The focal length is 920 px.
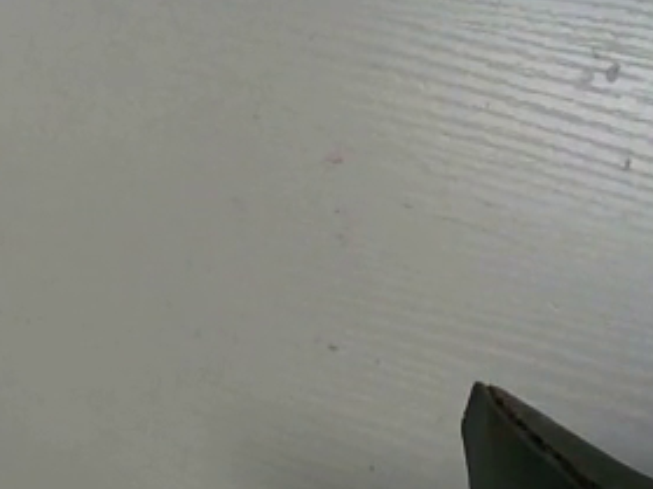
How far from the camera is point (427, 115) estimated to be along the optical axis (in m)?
0.249

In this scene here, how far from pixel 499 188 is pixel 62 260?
0.146 meters

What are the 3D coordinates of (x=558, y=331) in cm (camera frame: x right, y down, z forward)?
(5.7, 2.2, 23.3)

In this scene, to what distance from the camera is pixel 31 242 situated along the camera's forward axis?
305mm

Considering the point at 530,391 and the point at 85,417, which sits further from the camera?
the point at 85,417

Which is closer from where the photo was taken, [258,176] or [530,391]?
[530,391]

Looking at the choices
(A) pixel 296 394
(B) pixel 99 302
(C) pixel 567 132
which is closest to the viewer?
(C) pixel 567 132

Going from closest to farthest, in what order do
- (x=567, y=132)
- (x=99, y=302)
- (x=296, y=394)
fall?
1. (x=567, y=132)
2. (x=296, y=394)
3. (x=99, y=302)

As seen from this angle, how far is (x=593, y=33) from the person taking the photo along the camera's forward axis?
232 millimetres

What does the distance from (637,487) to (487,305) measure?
5.47 inches

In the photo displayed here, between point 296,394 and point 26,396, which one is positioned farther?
point 26,396

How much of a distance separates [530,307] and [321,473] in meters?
0.075

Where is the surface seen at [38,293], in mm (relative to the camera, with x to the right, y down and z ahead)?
(-97, 17, 303)

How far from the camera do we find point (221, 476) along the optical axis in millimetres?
271

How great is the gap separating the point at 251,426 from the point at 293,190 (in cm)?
7.0

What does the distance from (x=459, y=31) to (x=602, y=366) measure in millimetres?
93

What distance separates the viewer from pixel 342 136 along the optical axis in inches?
10.19

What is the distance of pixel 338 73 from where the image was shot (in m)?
0.260

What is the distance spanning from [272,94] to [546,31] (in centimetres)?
7.8

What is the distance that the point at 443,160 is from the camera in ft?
0.809

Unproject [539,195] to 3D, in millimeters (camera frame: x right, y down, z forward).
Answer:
(53, -12, 236)

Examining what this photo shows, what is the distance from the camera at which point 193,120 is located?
28.0 cm

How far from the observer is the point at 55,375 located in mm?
299
